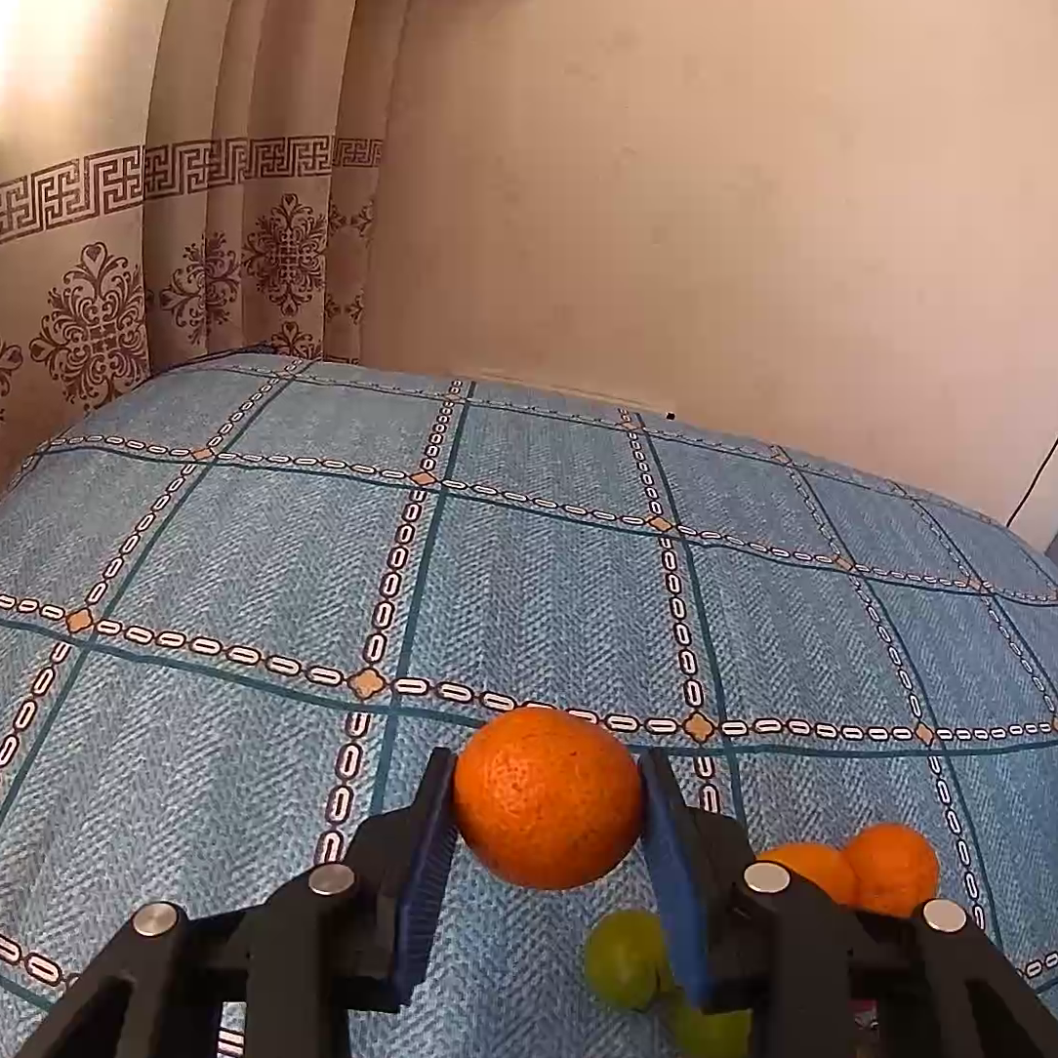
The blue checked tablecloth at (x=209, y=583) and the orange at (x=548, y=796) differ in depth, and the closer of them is the orange.
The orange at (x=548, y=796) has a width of 0.037 m.
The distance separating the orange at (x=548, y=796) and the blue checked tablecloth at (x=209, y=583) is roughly 0.192 m.
